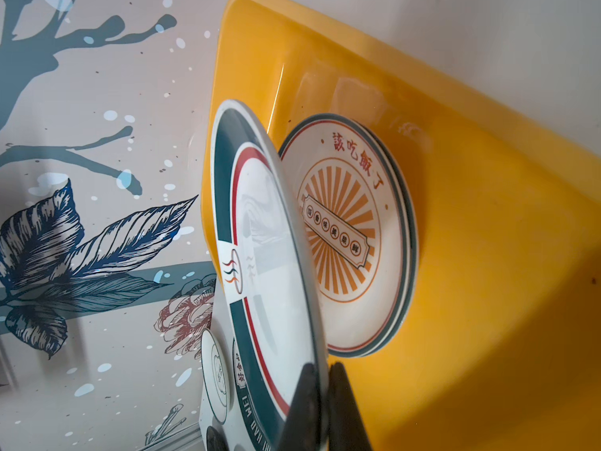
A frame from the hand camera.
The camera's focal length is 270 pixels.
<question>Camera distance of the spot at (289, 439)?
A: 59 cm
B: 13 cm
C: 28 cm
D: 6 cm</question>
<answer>D</answer>
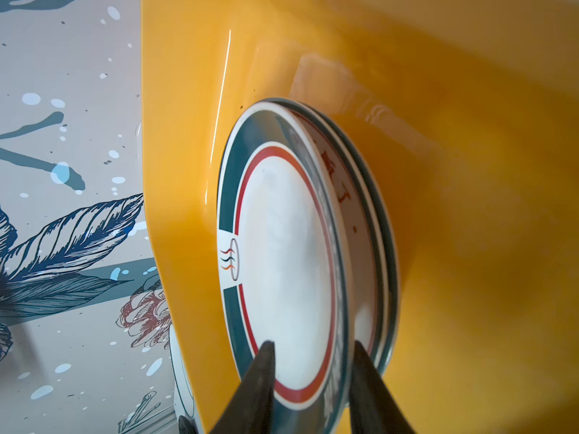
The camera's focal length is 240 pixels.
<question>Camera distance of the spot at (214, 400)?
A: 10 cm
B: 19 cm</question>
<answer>B</answer>
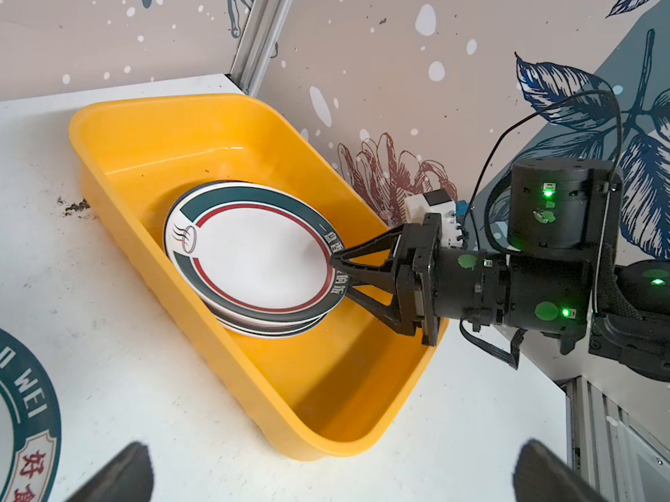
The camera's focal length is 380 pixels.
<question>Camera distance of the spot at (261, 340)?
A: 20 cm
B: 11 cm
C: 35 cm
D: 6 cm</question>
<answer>C</answer>
